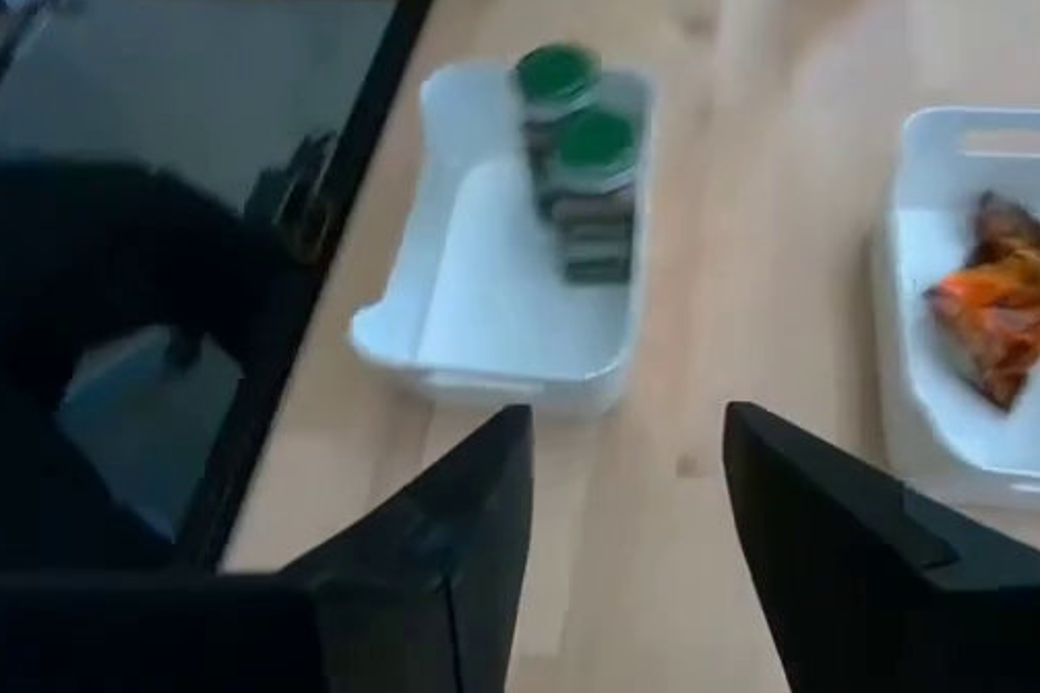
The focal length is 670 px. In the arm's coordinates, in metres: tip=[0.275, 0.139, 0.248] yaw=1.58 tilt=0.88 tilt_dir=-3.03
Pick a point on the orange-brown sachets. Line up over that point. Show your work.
Orange-brown sachets: pixel (1014, 309)
Spot straight below the gripper: (656, 608)
Error right in the image: about 0.199 m
Error up in the image: about 0.141 m
Image right, in the arm's axes = (cos(yaw), sin(yaw)) = (cos(1.58), sin(1.58)) = (-0.009, 1.000)
Image up, in the arm's axes = (-sin(yaw), cos(yaw)) = (-1.000, -0.009)
Move = error right * image right + error up * image up = 0.199 * (-0.009, 1.000) + 0.141 * (-1.000, -0.009) = (-0.143, 0.198) m
Goal = tip + move = (0.275, 0.139) + (-0.143, 0.198) = (0.132, 0.337) m
Length of the move = sqrt((-0.143)^2 + 0.198^2) = 0.244 m
Already lined up (within 0.02 m)? 0.244 >= 0.02, so no
